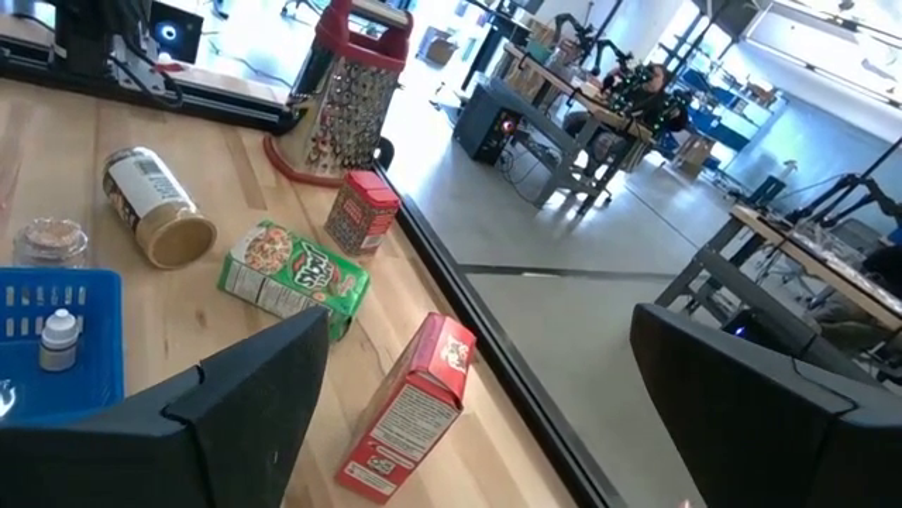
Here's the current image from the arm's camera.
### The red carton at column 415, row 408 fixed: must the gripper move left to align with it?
yes

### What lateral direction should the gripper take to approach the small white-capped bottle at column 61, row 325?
left

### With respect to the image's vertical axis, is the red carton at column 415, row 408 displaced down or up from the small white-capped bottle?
down

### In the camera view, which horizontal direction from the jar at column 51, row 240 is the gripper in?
right

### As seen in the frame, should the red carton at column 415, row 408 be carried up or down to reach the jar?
up

